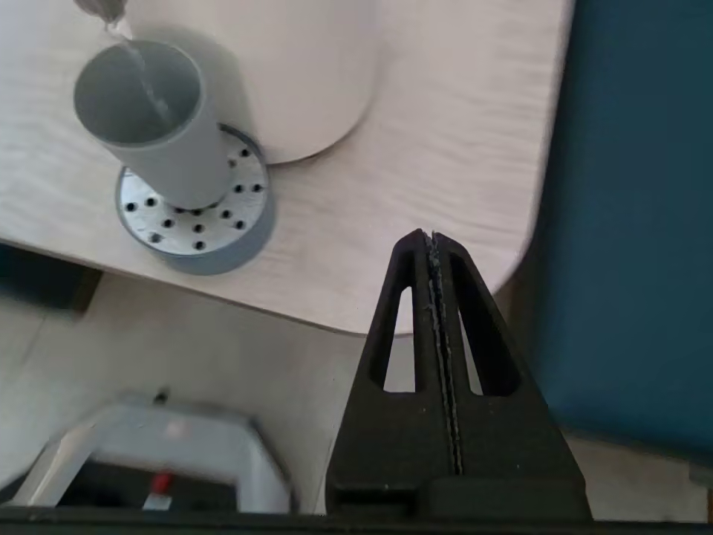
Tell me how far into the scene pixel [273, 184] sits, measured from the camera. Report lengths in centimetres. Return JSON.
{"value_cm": 44.0}
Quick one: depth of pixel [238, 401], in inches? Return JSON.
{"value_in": 41.5}
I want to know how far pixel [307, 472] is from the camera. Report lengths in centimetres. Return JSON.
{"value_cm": 101.0}
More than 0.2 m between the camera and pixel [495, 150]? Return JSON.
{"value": true}
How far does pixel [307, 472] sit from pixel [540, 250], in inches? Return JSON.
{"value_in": 25.6}
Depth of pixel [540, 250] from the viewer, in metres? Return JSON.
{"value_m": 0.795}
